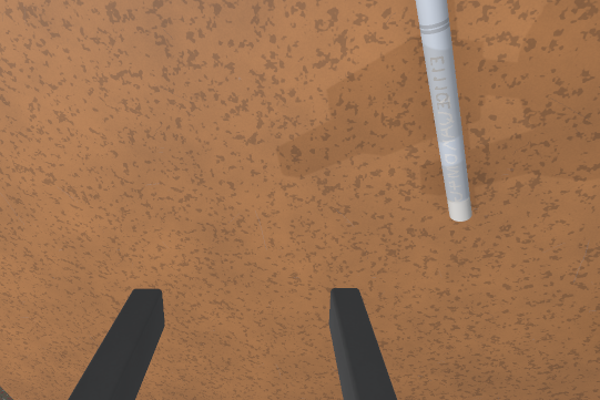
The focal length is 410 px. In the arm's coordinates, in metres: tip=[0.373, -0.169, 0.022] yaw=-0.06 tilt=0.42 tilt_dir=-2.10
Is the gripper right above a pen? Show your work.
Pen: pixel (440, 67)
Spot straight below the gripper: (290, 162)
Error right in the picture ≈ 0.061 m
Error up in the picture ≈ 0.066 m
Picture right, in the arm's axes = (cos(yaw), sin(yaw)) = (cos(-0.06), sin(-0.06)) = (0.998, -0.060)
Picture up, in the arm's axes = (-sin(yaw), cos(yaw)) = (0.060, 0.998)
Move = error right × picture right + error up × picture up = 0.061 × (0.998, -0.060) + 0.066 × (0.060, 0.998) = (0.065, 0.062) m
Target = tip + move = (0.373, -0.169) + (0.065, 0.062) = (0.438, -0.107) m
Length of the move = √(0.065² + 0.062²) = 0.090 m
Lined up (within 0.02 m)? 0.090 ≥ 0.02, so no
